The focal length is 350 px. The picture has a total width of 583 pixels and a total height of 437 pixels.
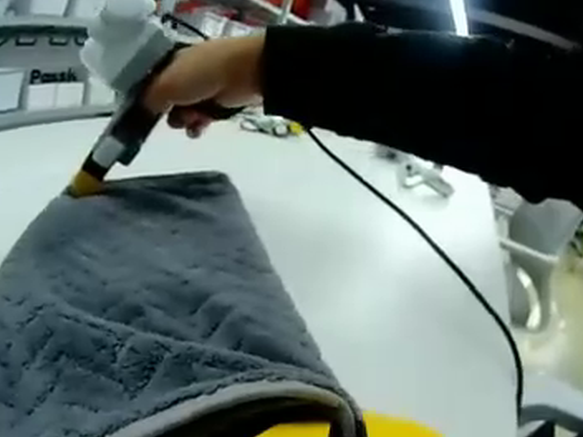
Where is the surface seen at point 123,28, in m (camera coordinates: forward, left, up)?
(0.219, 0.133, 0.147)

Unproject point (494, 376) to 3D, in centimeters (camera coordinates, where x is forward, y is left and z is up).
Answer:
(17.4, -12.4, -9.6)

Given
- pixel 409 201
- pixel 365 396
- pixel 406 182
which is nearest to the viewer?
pixel 365 396

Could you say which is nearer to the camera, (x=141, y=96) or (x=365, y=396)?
(x=365, y=396)

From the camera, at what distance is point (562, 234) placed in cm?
73.7

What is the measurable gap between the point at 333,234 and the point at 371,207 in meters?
0.152

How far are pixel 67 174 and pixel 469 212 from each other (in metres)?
0.686

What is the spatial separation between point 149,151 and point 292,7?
14.009ft

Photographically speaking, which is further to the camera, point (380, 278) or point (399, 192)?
point (399, 192)

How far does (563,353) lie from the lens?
165.9 centimetres

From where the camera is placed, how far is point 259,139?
0.944 m

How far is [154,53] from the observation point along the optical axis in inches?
9.60

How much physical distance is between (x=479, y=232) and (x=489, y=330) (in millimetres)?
307

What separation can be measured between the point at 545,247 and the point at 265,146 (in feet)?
2.682

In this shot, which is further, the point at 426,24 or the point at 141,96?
the point at 426,24

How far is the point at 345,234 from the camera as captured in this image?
36.9 centimetres

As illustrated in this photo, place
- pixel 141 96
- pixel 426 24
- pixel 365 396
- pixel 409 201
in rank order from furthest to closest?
1. pixel 426 24
2. pixel 409 201
3. pixel 141 96
4. pixel 365 396

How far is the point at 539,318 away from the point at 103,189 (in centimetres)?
102.9

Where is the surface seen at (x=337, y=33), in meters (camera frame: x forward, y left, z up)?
(0.227, -0.028, 0.134)

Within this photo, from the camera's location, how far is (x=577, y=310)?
7.458 feet

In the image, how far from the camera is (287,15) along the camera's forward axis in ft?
10.814

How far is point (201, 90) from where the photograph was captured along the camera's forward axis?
26.2cm

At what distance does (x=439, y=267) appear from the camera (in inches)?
12.96
